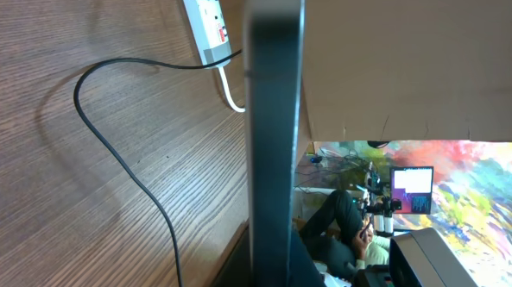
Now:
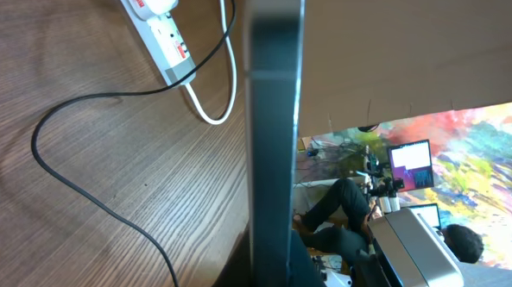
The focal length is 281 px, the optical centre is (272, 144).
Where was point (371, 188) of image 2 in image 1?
[368, 204]
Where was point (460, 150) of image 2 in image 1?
[463, 183]
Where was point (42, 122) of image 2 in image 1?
[86, 75]
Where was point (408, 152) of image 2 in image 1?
[411, 176]
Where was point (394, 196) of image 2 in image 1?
[389, 216]
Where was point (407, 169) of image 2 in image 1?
[406, 192]
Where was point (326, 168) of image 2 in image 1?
[327, 177]
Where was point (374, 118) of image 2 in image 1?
[388, 134]
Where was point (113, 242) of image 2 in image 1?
[130, 205]
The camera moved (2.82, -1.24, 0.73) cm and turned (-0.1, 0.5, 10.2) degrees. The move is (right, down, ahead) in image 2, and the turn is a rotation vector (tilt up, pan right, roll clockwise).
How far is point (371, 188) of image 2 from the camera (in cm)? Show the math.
Match in image 1: (368, 204)
Lens distortion: small
Without the rotation = (368, 204) rotated by (0.1, -0.5, -10.2) degrees = (374, 186)
Shift in x = 374 - 371 = 3 px, too small to triangulate
Estimated depth ~ 200.6 cm
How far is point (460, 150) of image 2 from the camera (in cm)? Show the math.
Match in image 1: (463, 183)
Lens distortion: small
Without the rotation = (463, 183) rotated by (0.1, -0.5, -10.2) degrees = (463, 148)
Shift in x = 463 - 460 = 3 px, too small to triangulate
Estimated depth ~ 222.0 cm
